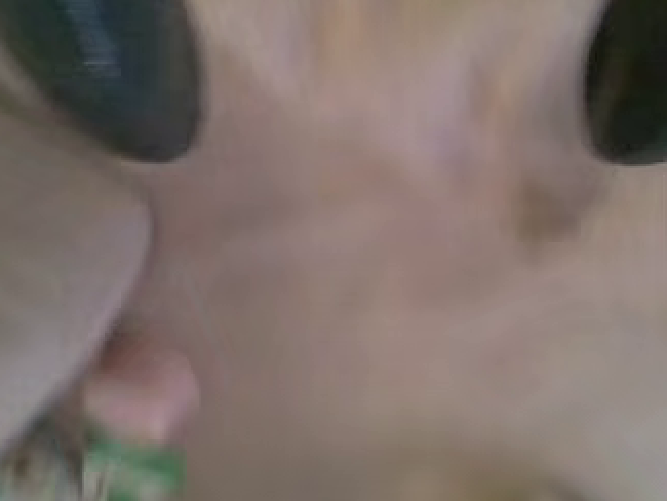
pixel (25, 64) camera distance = 7.5 centimeters
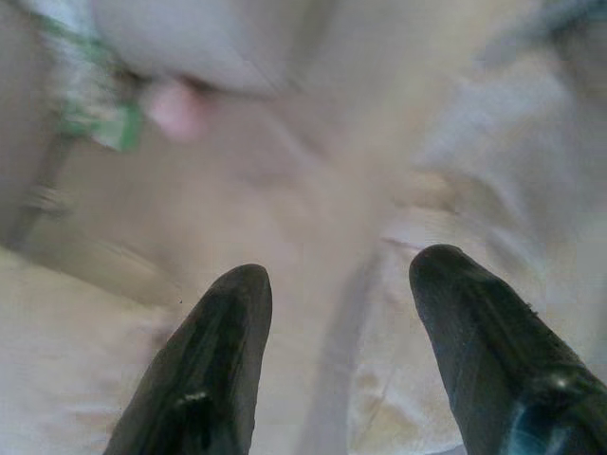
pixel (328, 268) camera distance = 38.4 centimeters
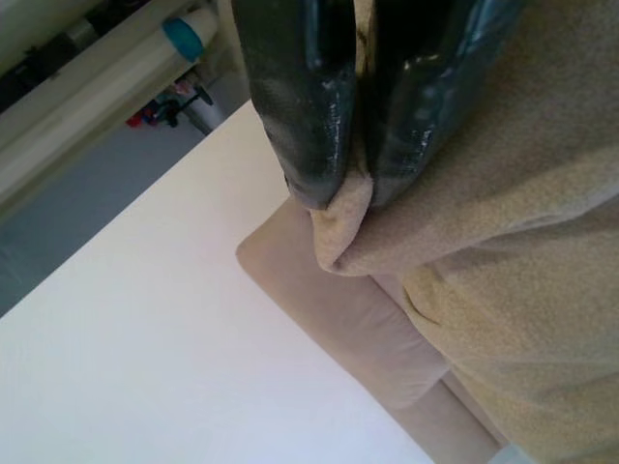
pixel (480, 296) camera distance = 12.3 centimeters
